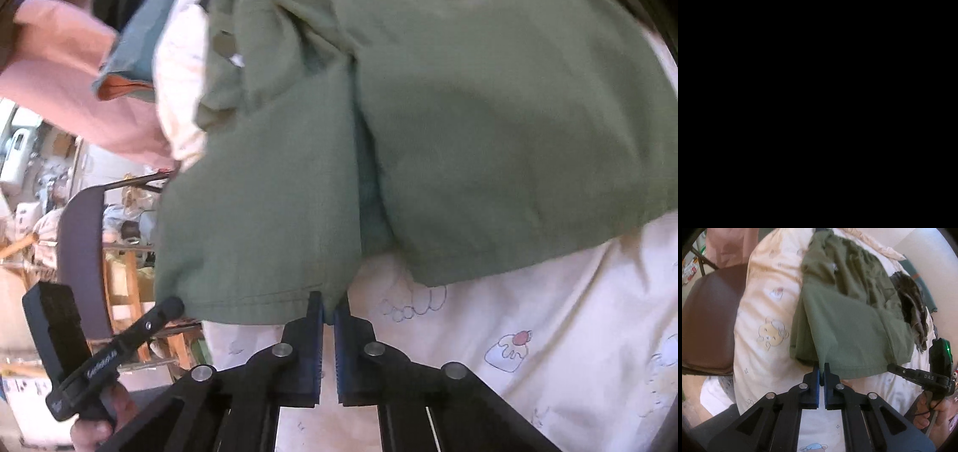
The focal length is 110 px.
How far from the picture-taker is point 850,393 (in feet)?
0.227

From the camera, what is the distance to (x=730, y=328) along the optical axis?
16.5 centimetres

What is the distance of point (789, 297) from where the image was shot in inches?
7.96

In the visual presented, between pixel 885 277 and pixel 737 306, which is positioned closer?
pixel 737 306

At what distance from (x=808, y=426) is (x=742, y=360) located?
17.6 centimetres

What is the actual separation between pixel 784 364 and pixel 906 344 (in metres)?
0.363

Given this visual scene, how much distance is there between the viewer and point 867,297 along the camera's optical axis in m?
0.276

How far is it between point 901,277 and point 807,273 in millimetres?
602

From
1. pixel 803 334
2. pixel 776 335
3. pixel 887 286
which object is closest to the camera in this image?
pixel 803 334

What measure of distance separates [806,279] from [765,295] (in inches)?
3.83

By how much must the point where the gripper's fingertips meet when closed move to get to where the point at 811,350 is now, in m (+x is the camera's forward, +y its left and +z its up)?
(0.018, 0.013, 0.019)

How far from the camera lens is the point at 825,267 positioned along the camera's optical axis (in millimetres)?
216

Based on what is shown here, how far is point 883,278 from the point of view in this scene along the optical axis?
1.303 feet

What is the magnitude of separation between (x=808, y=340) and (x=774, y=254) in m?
0.250

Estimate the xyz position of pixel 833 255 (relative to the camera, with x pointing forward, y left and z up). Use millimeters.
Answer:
(257, -40, 263)

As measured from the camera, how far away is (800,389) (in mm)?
73

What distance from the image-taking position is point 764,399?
0.058 meters

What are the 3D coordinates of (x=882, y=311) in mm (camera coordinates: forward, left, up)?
(247, -169, 74)

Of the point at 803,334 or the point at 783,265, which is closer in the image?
the point at 803,334

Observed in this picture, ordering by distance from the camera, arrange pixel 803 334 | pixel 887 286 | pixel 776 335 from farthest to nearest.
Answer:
pixel 887 286 > pixel 776 335 > pixel 803 334

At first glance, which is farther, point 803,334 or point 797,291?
point 797,291

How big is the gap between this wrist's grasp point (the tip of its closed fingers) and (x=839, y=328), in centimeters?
6.5

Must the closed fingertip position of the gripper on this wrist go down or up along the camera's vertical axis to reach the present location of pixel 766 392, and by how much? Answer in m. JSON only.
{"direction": "down", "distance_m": 0.055}

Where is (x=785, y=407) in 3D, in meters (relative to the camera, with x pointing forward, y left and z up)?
(0.054, 0.022, -0.043)

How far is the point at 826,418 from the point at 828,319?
191 millimetres

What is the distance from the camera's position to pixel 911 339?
11.09 inches

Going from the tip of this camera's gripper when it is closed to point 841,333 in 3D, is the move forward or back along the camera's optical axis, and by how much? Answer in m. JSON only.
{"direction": "forward", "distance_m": 0.027}
